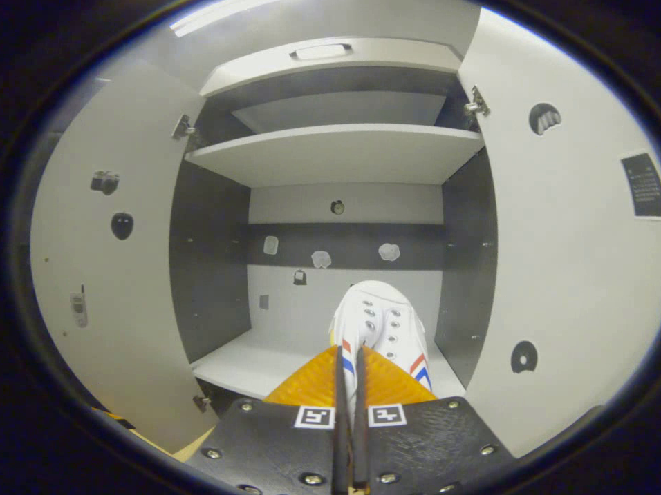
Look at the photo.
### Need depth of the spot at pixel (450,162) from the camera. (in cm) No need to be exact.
The camera is separated from the spot at pixel (450,162) by 32 centimetres.

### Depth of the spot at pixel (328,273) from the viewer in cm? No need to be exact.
Seen from the camera, the spot at pixel (328,273) lies at a depth of 51 centimetres.

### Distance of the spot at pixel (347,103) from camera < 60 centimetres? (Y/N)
Y

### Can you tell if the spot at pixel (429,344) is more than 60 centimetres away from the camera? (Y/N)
N

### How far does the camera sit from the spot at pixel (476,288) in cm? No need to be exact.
The camera depth at the spot at pixel (476,288) is 27 centimetres.

